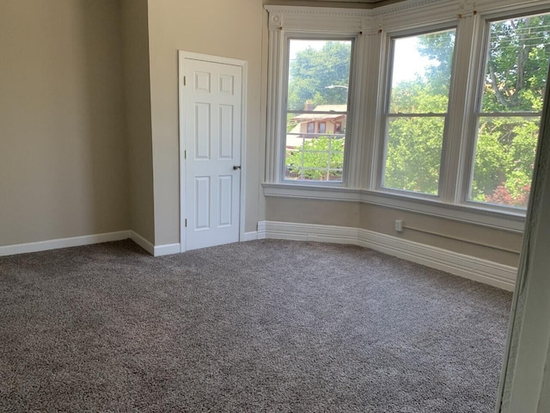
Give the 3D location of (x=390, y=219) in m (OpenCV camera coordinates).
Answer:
(1.29, 0.15, 4.36)

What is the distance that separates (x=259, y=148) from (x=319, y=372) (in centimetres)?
297

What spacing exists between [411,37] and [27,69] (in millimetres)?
3858

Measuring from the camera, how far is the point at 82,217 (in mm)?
4355

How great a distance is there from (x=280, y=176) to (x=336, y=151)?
73cm

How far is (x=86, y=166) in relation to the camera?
14.1 ft

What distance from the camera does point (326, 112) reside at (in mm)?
4535

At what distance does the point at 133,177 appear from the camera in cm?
445

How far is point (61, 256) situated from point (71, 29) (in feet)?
7.56

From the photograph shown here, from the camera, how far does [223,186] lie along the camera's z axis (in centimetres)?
445

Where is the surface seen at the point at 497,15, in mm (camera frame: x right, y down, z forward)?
(1931, -1655, 3408)

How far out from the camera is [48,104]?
3.97 meters

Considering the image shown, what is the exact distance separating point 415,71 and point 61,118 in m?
3.70

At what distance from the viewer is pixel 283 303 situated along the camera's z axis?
303cm

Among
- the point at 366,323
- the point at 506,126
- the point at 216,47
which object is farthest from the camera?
the point at 216,47

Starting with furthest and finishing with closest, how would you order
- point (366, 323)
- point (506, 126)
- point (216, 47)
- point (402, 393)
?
1. point (216, 47)
2. point (506, 126)
3. point (366, 323)
4. point (402, 393)

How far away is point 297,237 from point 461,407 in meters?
3.00

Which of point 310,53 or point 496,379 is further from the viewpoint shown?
point 310,53

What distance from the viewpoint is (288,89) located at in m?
4.57

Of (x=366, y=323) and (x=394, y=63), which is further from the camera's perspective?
(x=394, y=63)

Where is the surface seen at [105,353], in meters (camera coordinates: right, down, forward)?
(-0.99, 0.85, 2.29)

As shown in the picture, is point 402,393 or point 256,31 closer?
point 402,393

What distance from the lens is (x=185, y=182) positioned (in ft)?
13.6
